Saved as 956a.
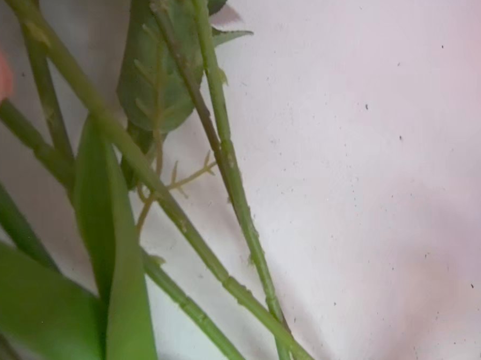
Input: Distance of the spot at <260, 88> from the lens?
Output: 202 mm
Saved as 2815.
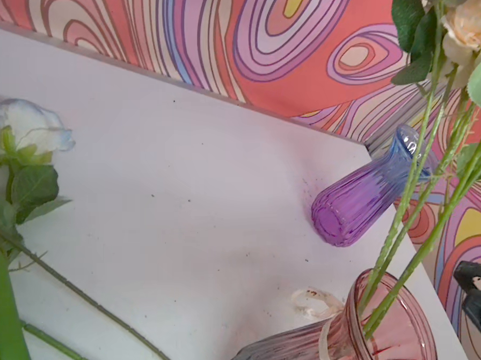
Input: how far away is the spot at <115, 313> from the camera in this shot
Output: 397 mm
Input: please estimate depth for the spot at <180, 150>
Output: 574 mm
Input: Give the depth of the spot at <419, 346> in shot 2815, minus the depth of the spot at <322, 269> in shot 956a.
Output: 60 mm
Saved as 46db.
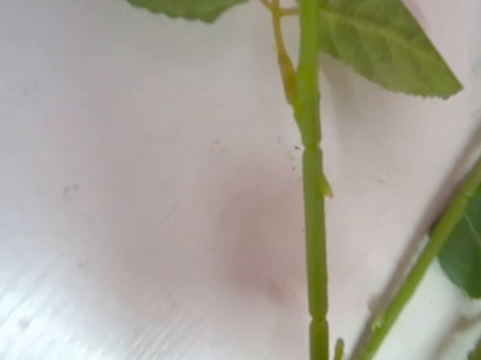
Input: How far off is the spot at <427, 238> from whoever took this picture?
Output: 116 mm
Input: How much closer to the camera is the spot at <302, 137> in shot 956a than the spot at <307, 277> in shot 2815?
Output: 340 mm
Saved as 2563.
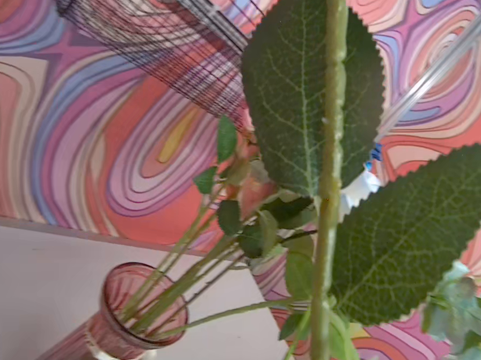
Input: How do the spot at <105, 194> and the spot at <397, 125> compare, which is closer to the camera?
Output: The spot at <105, 194>
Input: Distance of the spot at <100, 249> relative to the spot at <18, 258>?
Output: 143 mm
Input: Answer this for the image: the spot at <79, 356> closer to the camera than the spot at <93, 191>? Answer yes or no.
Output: Yes
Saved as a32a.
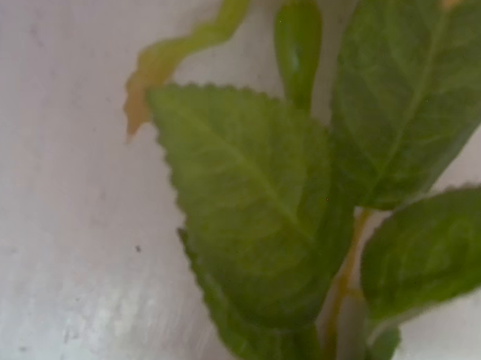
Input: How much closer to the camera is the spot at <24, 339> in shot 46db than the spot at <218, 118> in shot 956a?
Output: 29 mm
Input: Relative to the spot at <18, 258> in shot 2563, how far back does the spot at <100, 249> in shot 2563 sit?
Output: 122 mm
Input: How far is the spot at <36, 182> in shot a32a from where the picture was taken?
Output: 89 mm
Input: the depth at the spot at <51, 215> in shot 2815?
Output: 422 mm
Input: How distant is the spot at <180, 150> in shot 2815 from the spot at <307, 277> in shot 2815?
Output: 269 mm
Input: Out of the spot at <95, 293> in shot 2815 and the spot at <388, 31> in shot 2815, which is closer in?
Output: The spot at <95, 293> in shot 2815
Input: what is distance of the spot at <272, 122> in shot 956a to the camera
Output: 206 mm
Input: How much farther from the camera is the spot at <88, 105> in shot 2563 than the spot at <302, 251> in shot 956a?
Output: 420 mm
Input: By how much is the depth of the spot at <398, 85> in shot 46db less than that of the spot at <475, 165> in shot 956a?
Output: 261 mm
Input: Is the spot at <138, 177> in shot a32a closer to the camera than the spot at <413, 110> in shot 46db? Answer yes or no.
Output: Yes
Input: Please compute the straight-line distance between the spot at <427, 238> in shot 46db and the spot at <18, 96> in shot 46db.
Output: 125 mm
